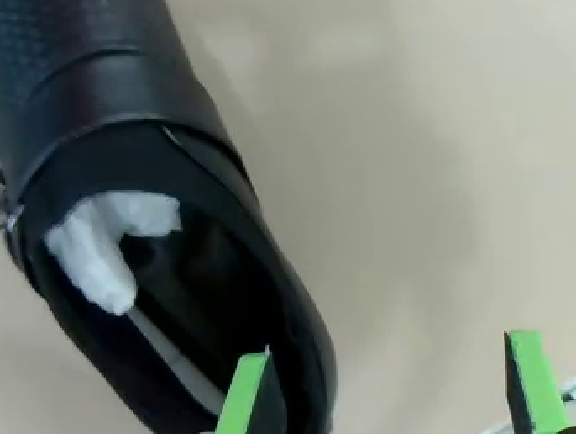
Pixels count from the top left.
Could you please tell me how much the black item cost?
I can't tell what it cost from the photo.
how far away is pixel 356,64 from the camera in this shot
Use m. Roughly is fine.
~0.24 m
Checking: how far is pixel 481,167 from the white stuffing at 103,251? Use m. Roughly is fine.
~0.17 m
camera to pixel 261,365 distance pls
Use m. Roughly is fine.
~0.14 m
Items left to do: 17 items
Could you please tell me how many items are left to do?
There are 17 items left to do.
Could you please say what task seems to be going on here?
Possibly handling white stuffing in a shoe.
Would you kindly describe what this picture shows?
A black item that looks like a shoe or boot, with a crumpled white wad in its opening, lies on a beige surface, with the green-tipped jaws of a gripper at the bottom edge.
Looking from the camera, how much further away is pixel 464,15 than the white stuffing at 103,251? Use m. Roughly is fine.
~0.07 m
